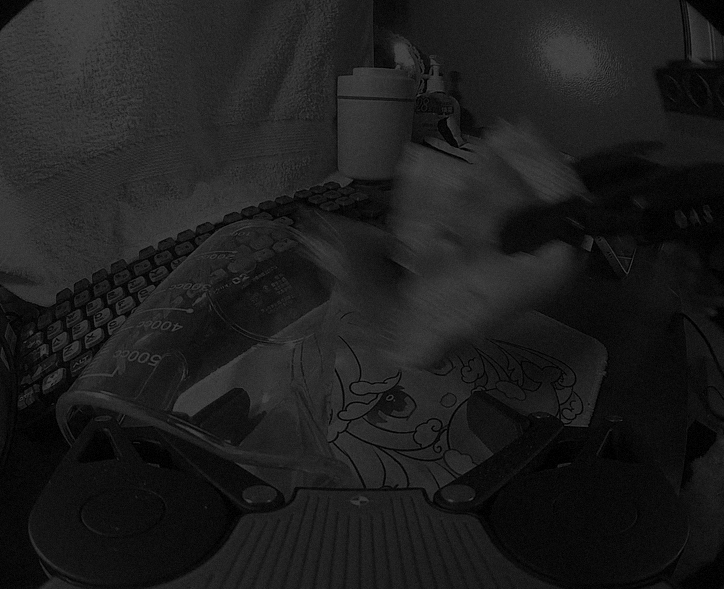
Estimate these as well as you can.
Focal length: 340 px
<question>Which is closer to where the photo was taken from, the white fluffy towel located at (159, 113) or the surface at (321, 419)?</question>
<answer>The surface at (321, 419)</answer>
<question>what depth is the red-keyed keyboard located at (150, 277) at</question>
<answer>21.5 centimeters</answer>
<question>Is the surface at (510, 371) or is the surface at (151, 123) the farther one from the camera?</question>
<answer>The surface at (151, 123)</answer>
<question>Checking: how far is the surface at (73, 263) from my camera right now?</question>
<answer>22.4 centimeters</answer>
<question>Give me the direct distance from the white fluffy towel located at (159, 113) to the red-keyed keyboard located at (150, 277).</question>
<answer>14.7 centimeters</answer>
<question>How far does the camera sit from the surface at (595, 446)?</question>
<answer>6.8 centimeters</answer>
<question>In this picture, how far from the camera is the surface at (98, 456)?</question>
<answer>6.6 centimeters</answer>
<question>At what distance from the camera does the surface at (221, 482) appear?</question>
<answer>6.3 centimeters</answer>
